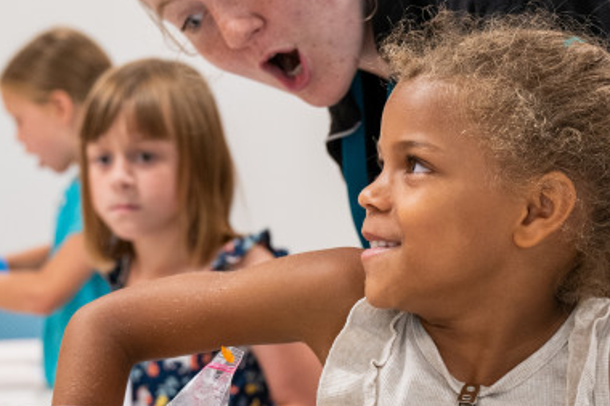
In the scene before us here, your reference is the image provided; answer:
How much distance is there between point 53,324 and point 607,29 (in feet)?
5.14

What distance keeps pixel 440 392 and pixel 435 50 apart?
0.28m

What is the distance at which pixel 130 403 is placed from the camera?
1660mm

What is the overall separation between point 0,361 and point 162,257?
980mm

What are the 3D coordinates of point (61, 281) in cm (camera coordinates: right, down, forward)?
(-50, 16, 219)

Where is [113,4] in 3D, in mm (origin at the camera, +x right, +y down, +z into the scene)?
(-694, -720, 3920)

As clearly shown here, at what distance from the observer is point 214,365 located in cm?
82

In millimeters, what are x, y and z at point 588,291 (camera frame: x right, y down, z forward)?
(226, 71, 872)

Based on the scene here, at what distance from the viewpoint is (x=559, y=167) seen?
0.85 m

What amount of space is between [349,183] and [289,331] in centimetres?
41

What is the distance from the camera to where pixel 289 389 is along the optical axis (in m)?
1.58

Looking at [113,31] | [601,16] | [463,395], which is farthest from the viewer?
[113,31]

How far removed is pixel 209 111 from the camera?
1.80 meters

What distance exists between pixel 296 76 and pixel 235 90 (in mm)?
2301

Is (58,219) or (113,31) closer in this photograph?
(58,219)

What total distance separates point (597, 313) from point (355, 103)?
50cm

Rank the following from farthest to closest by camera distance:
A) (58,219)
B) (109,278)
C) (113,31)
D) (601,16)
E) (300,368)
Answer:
(113,31) > (58,219) > (109,278) > (300,368) > (601,16)

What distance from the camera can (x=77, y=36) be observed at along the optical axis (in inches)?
98.8

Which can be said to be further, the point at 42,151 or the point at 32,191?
the point at 32,191

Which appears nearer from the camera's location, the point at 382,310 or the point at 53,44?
the point at 382,310

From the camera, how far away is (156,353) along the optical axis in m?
0.93

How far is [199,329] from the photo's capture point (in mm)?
911

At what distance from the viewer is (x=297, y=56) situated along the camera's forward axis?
1257mm
